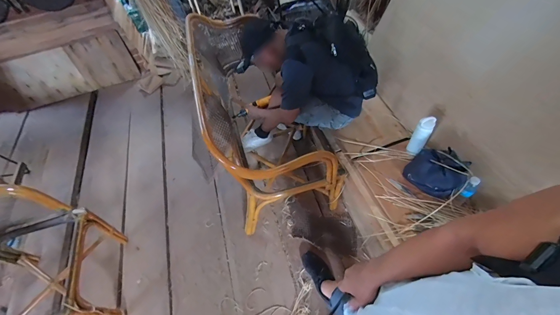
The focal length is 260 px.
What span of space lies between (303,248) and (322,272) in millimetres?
178

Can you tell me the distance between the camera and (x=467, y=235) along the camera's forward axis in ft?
1.167

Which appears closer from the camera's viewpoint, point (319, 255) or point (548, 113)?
point (548, 113)

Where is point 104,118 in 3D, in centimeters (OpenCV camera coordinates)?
(-134.6, -30.0, 200.9)

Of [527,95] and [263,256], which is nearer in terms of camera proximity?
[527,95]

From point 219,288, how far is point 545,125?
144.0 centimetres

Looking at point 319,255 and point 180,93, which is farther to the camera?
point 180,93

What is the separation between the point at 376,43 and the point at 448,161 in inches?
33.31

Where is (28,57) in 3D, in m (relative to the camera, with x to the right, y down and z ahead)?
(-1.848, -0.737, 1.922)

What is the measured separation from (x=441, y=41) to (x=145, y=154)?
190.4 cm

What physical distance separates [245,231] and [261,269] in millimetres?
207

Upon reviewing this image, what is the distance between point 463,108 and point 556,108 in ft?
0.863

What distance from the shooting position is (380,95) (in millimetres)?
1465

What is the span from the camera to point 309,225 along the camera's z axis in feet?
4.612

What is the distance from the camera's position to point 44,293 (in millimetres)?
1309

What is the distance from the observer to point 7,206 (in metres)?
1.504

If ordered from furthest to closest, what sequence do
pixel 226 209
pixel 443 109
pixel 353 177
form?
pixel 226 209, pixel 353 177, pixel 443 109

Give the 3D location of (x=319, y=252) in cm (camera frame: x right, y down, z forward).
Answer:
(19.9, 48.0, 132.2)

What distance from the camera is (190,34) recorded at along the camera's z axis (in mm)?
1301

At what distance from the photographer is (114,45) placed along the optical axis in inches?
82.11

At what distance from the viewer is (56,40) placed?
76.29 inches

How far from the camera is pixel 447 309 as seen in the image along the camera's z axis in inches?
11.34

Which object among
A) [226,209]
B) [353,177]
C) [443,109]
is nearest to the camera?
[443,109]
